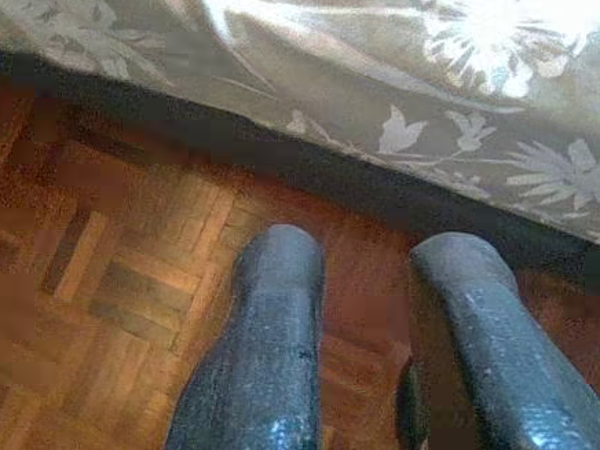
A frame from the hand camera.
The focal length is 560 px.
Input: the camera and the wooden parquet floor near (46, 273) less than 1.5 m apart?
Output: yes
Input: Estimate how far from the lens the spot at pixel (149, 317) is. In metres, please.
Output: approximately 0.735 m
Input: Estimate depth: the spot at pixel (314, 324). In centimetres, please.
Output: approximately 7.4 cm
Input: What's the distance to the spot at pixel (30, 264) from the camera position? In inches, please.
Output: approximately 30.4 in
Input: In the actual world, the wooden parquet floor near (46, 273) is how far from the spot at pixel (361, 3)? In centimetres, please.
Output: approximately 63.3 cm
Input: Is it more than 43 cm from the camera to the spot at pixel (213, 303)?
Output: yes
